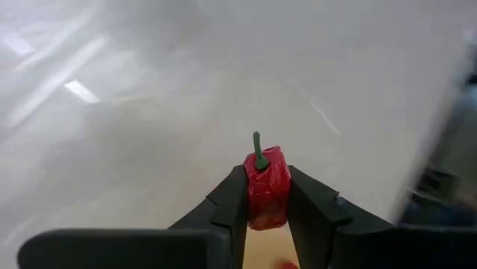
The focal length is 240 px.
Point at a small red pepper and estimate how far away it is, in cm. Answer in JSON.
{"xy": [265, 165], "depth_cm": 9.1}
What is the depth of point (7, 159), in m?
0.130
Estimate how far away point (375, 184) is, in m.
0.274
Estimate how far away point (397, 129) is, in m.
0.286
